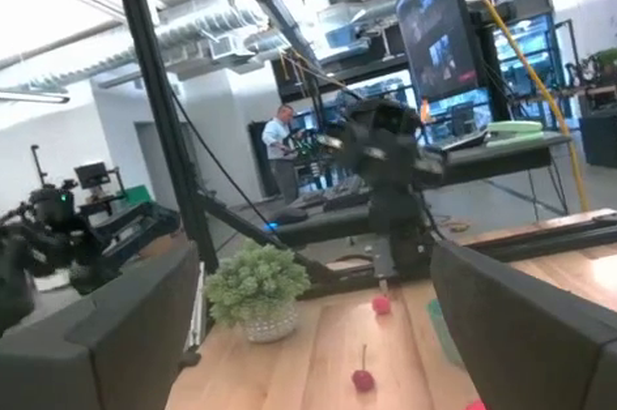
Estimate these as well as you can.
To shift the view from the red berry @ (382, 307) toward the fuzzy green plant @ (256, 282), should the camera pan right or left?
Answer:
Left.
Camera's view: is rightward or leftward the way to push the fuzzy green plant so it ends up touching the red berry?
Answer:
Rightward.
